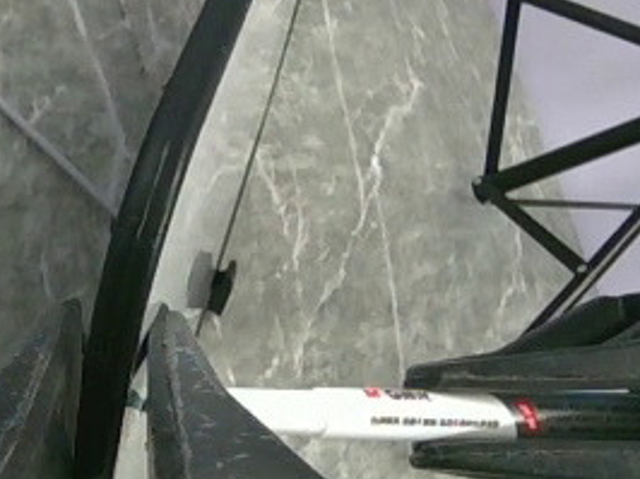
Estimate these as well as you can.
Distance, the spot at 338,15 to the spot at 68,355? (in mm) Tell me briefly. Answer: About 661 millimetres.
How far is the spot at 215,463 from me, looking through this camera? (in mm) Tell me briefly. Answer: It's roughly 86 millimetres from the lens.
Which one is closer up, the spot at 68,355 or the spot at 487,294? Tell me briefly. Answer: That would be the spot at 68,355.
Depth to the spot at 583,61, please. (in mm) Tell me briefly. Answer: Estimated at 1045 millimetres.
Does the camera see the spot at 366,145 from a shorter distance than the spot at 559,463? Answer: No
